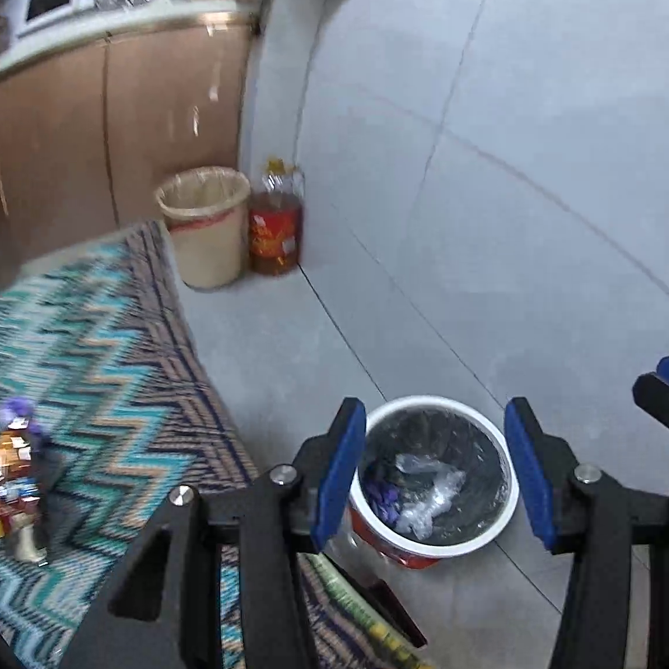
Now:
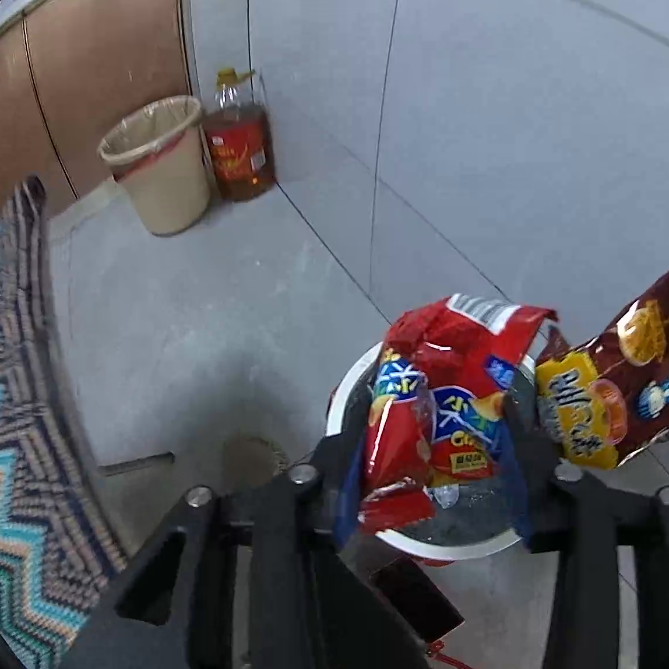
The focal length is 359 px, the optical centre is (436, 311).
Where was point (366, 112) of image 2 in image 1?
[392, 233]
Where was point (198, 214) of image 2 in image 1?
[230, 278]
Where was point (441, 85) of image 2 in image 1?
[449, 230]
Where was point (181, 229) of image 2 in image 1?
[213, 287]
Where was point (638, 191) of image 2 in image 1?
[561, 313]
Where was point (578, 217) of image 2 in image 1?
[526, 327]
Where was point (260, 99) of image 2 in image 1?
[299, 193]
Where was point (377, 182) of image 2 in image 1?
[392, 287]
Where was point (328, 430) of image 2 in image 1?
hidden
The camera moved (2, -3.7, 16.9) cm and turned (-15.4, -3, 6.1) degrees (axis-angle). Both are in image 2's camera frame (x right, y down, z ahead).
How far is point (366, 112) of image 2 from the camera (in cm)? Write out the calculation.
In image 1: (392, 233)
Lens distortion: too large to triangulate
Depth by eye ≈ 41.0 cm
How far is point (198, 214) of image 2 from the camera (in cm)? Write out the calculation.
In image 1: (230, 278)
Lens distortion: too large to triangulate
Depth by eye ≈ 73.9 cm
